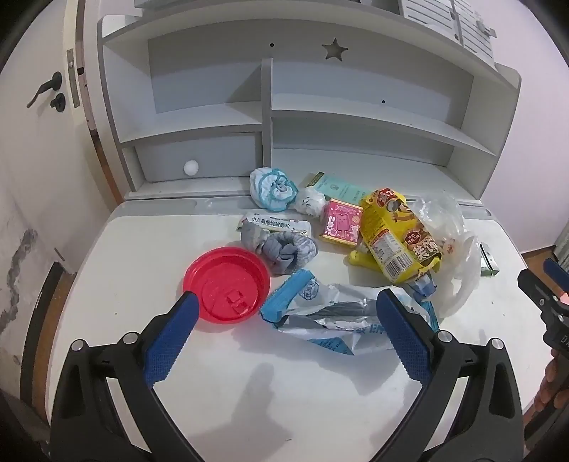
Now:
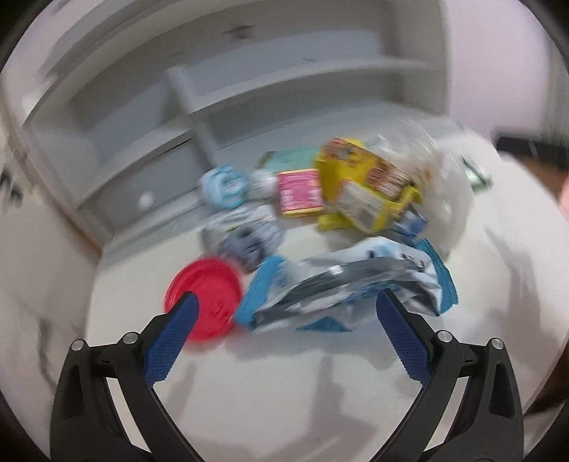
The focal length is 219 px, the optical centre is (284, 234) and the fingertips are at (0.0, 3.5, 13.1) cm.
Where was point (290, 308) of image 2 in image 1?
[316, 321]
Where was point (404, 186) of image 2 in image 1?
[433, 255]
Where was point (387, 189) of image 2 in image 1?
[418, 252]
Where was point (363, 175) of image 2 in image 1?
[403, 231]
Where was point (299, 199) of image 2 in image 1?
[340, 229]
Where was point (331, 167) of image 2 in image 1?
[377, 213]
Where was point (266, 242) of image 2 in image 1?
[302, 256]
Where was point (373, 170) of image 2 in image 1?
[412, 231]
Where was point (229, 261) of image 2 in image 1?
[261, 258]
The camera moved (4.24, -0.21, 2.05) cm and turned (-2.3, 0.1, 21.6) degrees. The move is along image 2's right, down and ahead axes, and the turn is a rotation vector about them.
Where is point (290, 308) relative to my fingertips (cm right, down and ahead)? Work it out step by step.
Same point in image 1: (316, 321)
Lens distortion: too large to triangulate
Depth ≈ 14.6 cm
Right of the camera ≈ 0.4 cm
Down from the camera ≈ 5.1 cm
From the fingertips = (right, down, depth) − fingertips = (0.4, 5.1, 14.6) − (0.0, 3.5, 13.1) = (0.4, 1.6, 1.5) cm
Between the fingers? no
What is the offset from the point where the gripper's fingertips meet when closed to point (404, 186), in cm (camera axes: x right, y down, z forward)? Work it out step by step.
Same point in image 1: (433, 255)
Lens distortion: too large to triangulate
Depth ≈ 16.9 cm
Right of the camera ≈ 10.5 cm
Down from the camera ≈ -4.3 cm
From the fingertips = (right, down, depth) − fingertips = (10.5, -4.3, 16.9) − (0.0, 3.5, 13.1) = (10.5, -7.8, 3.8) cm
Between the fingers? no
